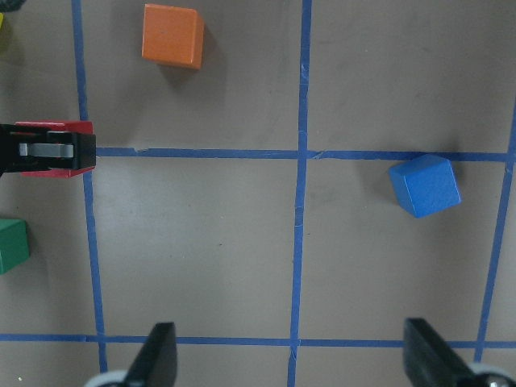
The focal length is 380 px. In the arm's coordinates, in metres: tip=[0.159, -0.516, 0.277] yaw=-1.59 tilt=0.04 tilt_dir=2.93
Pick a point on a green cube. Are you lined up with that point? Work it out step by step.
Green cube: at (13, 230)
Where the gripper would land: (272, 207)
Gap right in the picture ≈ -0.293 m
Gap up in the picture ≈ -0.018 m
Picture right, in the arm's axes = (cos(yaw), sin(yaw)) = (cos(-1.59), sin(-1.59)) = (-0.019, -1.000)
Picture up, in the arm's axes = (-sin(yaw), cos(yaw)) = (1.000, -0.019)
Move = gap right × picture right + gap up × picture up = -0.293 × (-0.019, -1.000) + (-0.018) × (1.000, -0.019) = (-0.012, 0.293) m
New position = tip + move = (0.159, -0.516) + (-0.012, 0.293) = (0.147, -0.223) m
Length of the move = √((-0.012)² + 0.293²) = 0.293 m
Lined up (within 0.02 m)? 0.293 ≥ 0.02, so no
